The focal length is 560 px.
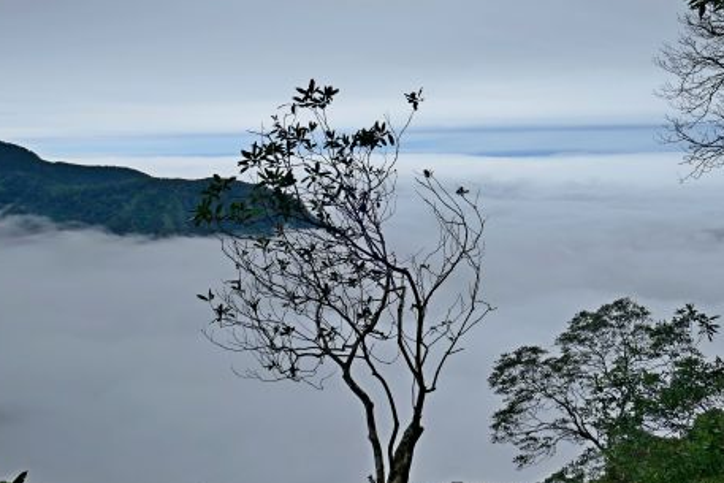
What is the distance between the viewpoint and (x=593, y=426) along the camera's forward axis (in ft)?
69.6

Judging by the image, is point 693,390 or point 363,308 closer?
point 363,308

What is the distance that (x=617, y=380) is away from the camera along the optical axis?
62.5ft

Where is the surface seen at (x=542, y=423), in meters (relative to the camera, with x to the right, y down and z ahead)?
(7.45, 7.52, 23.31)

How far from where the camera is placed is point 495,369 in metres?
23.9

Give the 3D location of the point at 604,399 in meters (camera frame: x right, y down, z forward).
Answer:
(8.64, 5.65, 20.03)

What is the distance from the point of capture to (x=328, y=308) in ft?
21.5

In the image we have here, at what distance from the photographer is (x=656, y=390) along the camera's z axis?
16.6m

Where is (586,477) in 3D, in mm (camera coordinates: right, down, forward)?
(8033, 8432, 20209)

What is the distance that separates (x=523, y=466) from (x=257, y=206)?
21.7 meters

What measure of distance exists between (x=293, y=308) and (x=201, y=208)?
151 centimetres

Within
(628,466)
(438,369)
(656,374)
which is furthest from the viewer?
(656,374)

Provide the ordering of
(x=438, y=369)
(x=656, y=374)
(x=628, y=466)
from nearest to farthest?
(x=438, y=369)
(x=628, y=466)
(x=656, y=374)

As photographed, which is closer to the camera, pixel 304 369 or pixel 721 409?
pixel 304 369

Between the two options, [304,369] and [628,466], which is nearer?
[304,369]

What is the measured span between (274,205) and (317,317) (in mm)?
1335

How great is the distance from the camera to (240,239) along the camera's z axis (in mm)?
6751

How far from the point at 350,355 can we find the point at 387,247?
121 centimetres

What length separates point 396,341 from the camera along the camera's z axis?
19.1ft

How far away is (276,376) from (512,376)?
1900 centimetres

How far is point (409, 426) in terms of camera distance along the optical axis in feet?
17.9

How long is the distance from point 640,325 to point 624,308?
1.02 meters

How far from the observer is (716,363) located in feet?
50.1
